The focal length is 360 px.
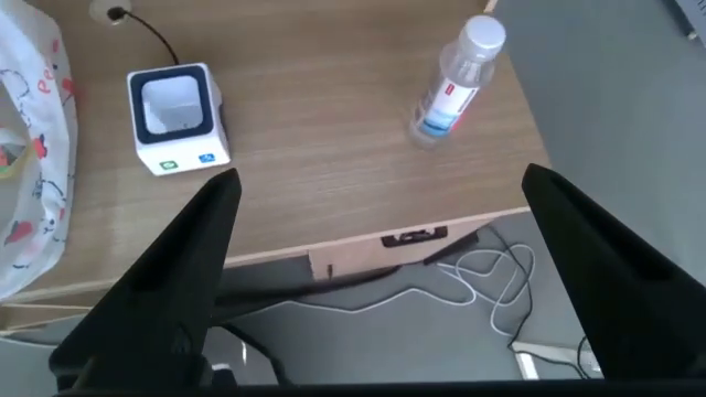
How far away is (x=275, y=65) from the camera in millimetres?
528

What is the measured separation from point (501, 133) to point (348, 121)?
228 mm

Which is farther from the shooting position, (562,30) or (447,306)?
(562,30)

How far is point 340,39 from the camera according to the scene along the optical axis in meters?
0.554

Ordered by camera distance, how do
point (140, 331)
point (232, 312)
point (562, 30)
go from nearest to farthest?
1. point (140, 331)
2. point (232, 312)
3. point (562, 30)

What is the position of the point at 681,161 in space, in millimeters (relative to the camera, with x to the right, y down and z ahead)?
(1327, -140, 1437)

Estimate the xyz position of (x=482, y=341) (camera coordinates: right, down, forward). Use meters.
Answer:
(0.432, 0.476, 1.178)

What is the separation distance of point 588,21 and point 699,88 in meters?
0.556

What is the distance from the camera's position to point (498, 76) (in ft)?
1.861

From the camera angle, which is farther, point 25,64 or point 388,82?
point 388,82

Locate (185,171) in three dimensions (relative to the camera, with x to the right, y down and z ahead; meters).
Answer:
(-0.212, -0.032, 0.462)

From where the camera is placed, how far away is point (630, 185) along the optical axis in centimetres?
137.6

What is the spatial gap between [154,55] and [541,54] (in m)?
1.558

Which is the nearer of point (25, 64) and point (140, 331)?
point (140, 331)

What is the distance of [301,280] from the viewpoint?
3.655 feet

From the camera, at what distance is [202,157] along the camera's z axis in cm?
43.8

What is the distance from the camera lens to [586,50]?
1.575 metres

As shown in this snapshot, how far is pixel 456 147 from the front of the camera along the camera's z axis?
1.690 ft

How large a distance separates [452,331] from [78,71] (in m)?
1.163

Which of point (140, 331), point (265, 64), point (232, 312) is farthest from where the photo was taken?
point (232, 312)

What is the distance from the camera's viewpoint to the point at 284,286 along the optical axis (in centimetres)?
110.5

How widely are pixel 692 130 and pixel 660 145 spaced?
0.610 feet

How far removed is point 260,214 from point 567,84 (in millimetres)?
1543
